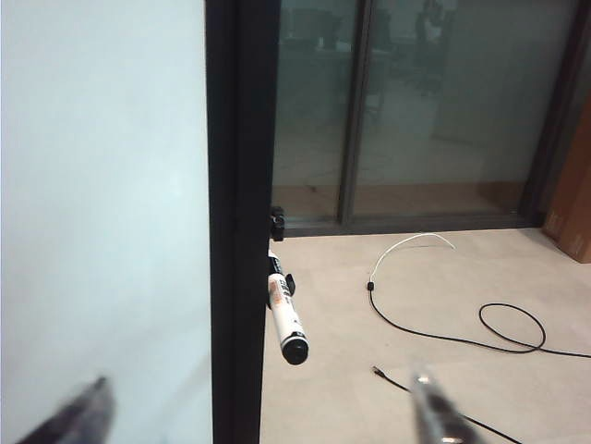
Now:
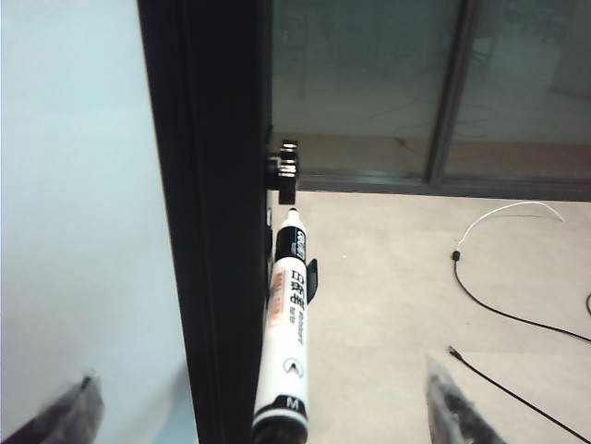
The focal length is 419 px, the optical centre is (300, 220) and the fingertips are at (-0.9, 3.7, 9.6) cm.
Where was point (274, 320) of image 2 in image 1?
[278, 304]
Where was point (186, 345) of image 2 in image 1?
[211, 339]
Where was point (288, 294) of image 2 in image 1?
[281, 291]
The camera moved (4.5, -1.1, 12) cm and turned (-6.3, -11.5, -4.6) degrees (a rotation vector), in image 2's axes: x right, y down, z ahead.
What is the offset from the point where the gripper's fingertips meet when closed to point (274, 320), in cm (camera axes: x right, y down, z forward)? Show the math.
Same point in image 1: (278, 304)
Lens distortion: small
Without the rotation = (278, 304) rotated by (6.3, 11.5, 4.6) degrees = (357, 259)
Parallax in x = 357 - 274 = 83 px
Pixels from centre = 357 - 300 = 57 px
Depth = (focal length * move right - pixels from centre * move ahead) / parallax = (419 * 4.5 - 57 * 12) / 83 = (1885.5 - 684) / 83 = 1201.5 / 83 = 14.5 cm
Right of the camera = (x - centre x) * depth / focal length = (274 - 300) * 14.5 / 419 = -0.9 cm
Down from the camera = (y - centre y) * depth / focal length = (320 - 220) * 14.5 / 419 = 3.5 cm
From the fingertips = (right, down, depth) - fingertips = (-0.9, 3.5, 14.5) - (-0.9, 3.7, 9.6) = (0.0, -0.2, 4.9) cm
Would the fingertips close on that exact spot? no
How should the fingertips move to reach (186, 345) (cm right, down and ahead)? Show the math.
Same point in image 1: (211, 339)
Lens distortion: small
Without the rotation = (211, 339) rotated by (6.3, 11.5, 4.6) degrees = (290, 284)
Parallax in x = 290 - 186 = 104 px
Pixels from centre = 290 - 300 = -10 px
Depth = (focal length * move right - pixels from centre * move ahead) / parallax = (419 * 4.5 - (-10) * 12) / 104 = (1885.5 - (-120)) / 104 = 2005.5 / 104 = 19.3 cm
Right of the camera = (x - centre x) * depth / focal length = (186 - 300) * 19.3 / 419 = -5.3 cm
Down from the camera = (y - centre y) * depth / focal length = (345 - 220) * 19.3 / 419 = 5.8 cm
From the fingertips = (right, down, depth) - fingertips = (-5.3, 5.8, 19.3) - (-0.9, 3.7, 9.6) = (-4.4, 2.1, 9.7) cm
Would the fingertips close on that exact spot? no
